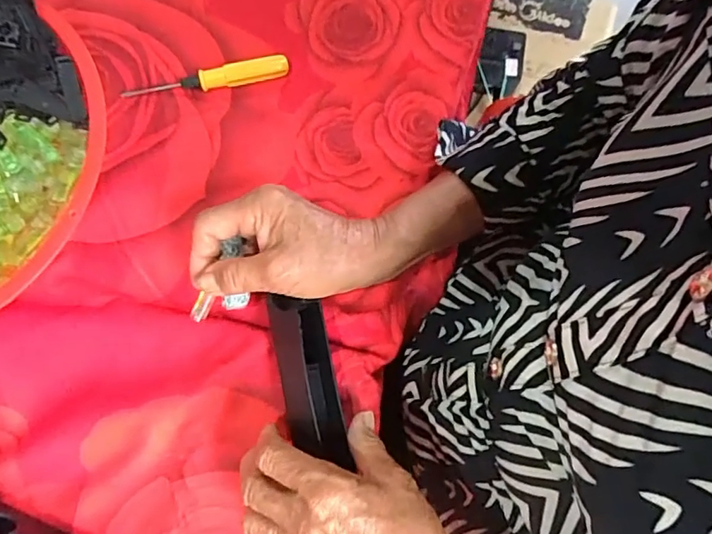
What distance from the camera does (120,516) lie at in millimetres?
331

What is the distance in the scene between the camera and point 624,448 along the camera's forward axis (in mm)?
211

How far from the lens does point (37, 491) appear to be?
0.332 metres

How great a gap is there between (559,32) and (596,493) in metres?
0.757

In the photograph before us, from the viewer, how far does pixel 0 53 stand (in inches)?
12.64

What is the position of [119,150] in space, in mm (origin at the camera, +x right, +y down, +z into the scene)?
(-173, -85, 385)

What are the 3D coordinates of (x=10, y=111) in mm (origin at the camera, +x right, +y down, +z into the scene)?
(-216, -97, 328)

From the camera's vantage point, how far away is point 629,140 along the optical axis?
0.254 m

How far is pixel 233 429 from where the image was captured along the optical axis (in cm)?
34.5

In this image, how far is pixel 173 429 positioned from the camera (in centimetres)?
33.7

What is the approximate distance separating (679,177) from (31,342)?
1.236 feet

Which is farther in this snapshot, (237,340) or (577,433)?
(237,340)

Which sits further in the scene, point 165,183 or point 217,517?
point 165,183

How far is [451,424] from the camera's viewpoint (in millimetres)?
370

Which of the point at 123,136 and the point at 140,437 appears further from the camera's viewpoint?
the point at 123,136

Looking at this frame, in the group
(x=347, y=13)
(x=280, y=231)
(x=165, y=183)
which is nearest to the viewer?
(x=280, y=231)

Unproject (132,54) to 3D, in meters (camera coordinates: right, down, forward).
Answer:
(-0.176, -0.168, 0.416)

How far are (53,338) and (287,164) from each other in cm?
19.8

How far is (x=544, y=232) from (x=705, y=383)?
8.94 inches

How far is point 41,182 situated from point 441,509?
365 mm

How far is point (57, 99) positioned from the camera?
1.084ft

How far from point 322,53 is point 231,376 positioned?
10.24 inches

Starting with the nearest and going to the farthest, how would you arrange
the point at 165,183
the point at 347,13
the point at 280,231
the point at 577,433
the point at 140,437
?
the point at 577,433 < the point at 280,231 < the point at 140,437 < the point at 165,183 < the point at 347,13
